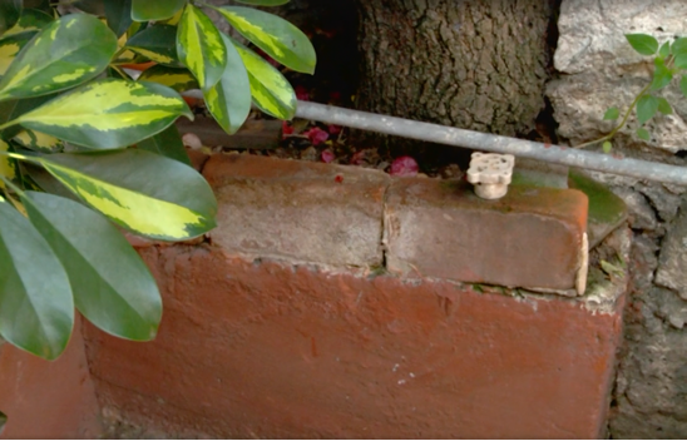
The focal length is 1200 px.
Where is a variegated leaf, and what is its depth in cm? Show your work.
Location: (139, 191)
Edge pixels: (38, 158), (215, 216)
Span in the image = √((215 − 38)² + (216 − 158)²) = 186 px
Actual span ≈ 15.6 cm
Distance from the camera = focal length × actual span ÷ span in the image = 1200 × 15.6 ÷ 186 = 100.6 cm
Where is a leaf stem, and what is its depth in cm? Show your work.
Location: (618, 125)
Edge pixels: (576, 148), (650, 87)
Span in the image = √((650 − 576)² + (148 − 87)²) = 96 px
Actual span ≈ 10.1 cm
Distance from the camera = focal length × actual span ÷ span in the image = 1200 × 10.1 ÷ 96 = 126.2 cm
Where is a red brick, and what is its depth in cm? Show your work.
Location: (485, 233)
Edge pixels: (385, 226), (581, 241)
Span in the image = √((581 − 385)² + (241 − 226)²) = 197 px
Actual span ≈ 20.1 cm
Distance from the camera = focal length × actual span ÷ span in the image = 1200 × 20.1 ÷ 197 = 122.4 cm
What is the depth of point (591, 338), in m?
1.270
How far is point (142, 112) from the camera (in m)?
1.006
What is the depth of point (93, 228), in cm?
99.2
